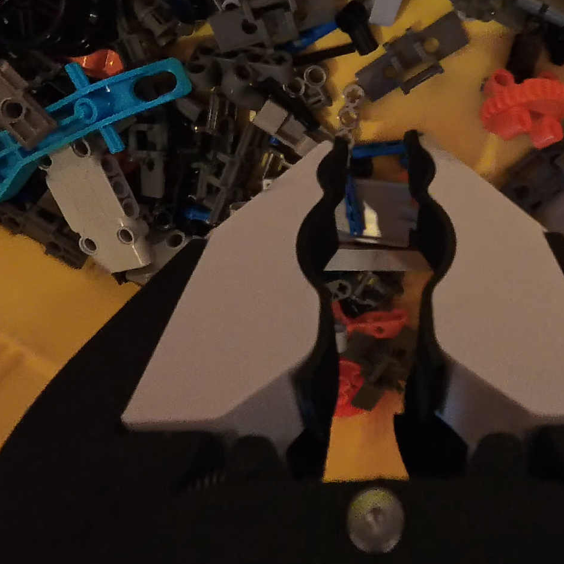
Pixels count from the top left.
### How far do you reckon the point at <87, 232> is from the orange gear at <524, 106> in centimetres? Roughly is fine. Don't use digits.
fifteen centimetres

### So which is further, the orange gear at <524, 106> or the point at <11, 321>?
the point at <11, 321>

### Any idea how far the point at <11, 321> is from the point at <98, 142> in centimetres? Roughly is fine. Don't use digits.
seven centimetres

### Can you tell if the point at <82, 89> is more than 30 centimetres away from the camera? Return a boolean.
false

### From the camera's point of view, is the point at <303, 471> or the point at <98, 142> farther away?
the point at <303, 471>

